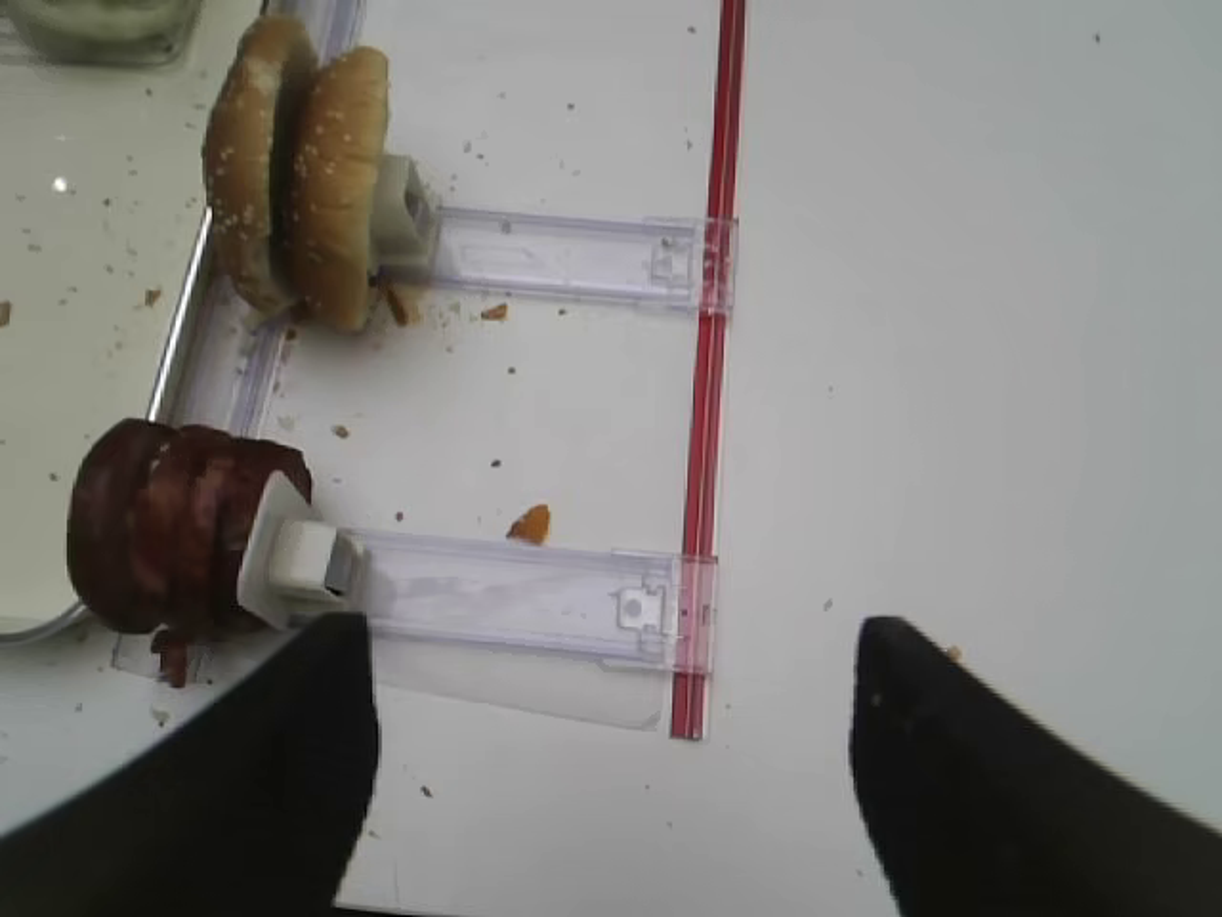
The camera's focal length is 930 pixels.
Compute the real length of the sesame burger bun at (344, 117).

8.6 centimeters

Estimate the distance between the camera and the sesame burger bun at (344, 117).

28.4 centimeters

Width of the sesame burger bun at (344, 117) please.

2.4 centimeters

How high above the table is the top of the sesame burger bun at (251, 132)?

9.3 centimeters

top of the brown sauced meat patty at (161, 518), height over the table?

6.7 centimeters

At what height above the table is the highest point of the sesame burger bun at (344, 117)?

8.0 centimeters

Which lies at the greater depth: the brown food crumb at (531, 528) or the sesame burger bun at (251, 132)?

the brown food crumb

